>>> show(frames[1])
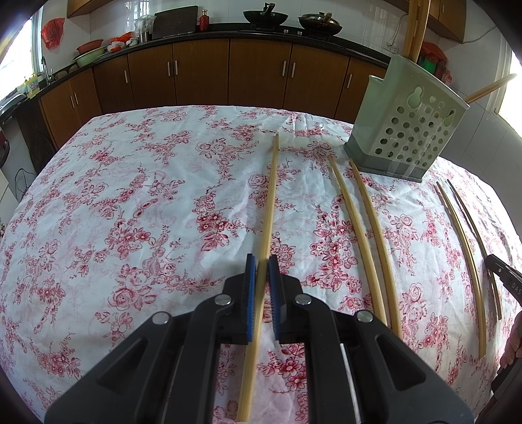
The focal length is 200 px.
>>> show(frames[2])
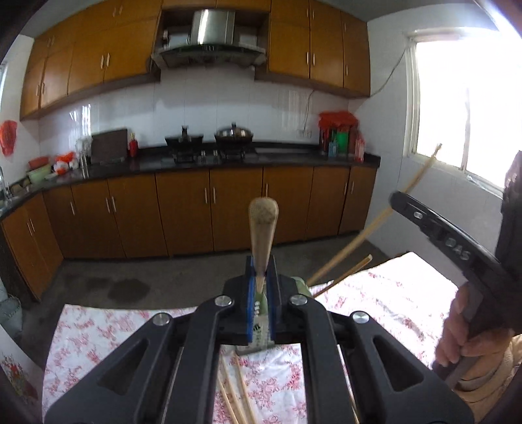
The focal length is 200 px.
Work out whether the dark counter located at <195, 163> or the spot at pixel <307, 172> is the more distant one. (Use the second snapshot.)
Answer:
spot at pixel <307, 172>
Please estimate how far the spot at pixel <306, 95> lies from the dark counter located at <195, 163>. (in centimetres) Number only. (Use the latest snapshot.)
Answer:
135.8
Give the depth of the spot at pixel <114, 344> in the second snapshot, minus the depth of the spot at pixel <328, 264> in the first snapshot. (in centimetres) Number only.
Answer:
13.6
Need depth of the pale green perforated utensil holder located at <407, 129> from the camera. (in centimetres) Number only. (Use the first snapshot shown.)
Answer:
16.0
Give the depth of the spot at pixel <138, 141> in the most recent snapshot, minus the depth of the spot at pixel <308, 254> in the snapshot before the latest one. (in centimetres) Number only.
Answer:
137.6
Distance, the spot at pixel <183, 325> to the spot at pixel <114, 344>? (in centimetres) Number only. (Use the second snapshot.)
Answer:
41.9
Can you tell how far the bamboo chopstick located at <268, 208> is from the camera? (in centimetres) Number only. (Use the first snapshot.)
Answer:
15.6
